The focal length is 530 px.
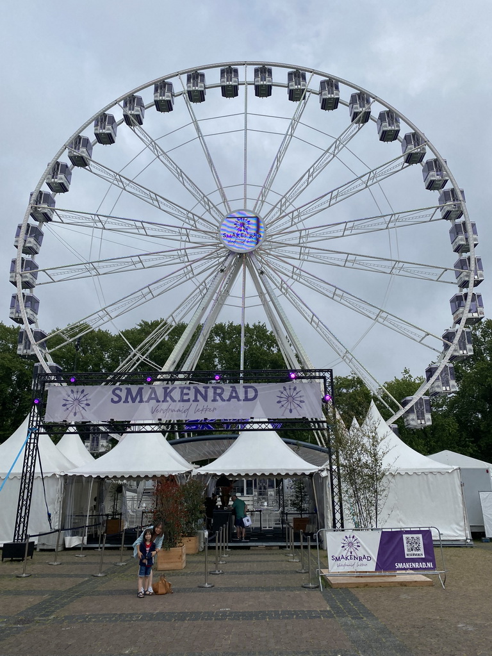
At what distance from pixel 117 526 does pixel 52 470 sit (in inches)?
184

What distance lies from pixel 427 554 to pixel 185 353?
1474 inches

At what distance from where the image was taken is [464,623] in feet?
23.8

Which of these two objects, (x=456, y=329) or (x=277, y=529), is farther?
(x=277, y=529)

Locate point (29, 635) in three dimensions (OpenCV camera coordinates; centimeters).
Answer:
(-282, 401, 696)

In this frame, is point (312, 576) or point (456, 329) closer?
point (312, 576)

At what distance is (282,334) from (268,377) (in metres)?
3.79

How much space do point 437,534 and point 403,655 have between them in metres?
11.9

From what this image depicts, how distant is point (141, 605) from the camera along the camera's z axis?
28.8ft

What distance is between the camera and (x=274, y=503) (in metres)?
34.1

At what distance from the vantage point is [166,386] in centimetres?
1587

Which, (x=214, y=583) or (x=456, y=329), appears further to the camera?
(x=456, y=329)

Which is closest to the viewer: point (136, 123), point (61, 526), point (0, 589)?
point (0, 589)

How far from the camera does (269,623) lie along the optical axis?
7355mm

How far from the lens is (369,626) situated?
7145mm

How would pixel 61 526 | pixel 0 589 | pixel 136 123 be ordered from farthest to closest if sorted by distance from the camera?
pixel 136 123 → pixel 61 526 → pixel 0 589

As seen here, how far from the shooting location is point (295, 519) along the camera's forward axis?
20.2 meters

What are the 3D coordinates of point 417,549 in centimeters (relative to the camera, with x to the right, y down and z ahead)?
(319, 414, 995)

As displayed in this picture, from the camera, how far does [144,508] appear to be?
22.1 m

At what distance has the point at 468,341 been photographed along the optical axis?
63.7 ft

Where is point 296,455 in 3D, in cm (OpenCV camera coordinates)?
(172, 436, 1822)

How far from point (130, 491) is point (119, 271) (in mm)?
15375

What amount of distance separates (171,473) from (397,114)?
1559cm
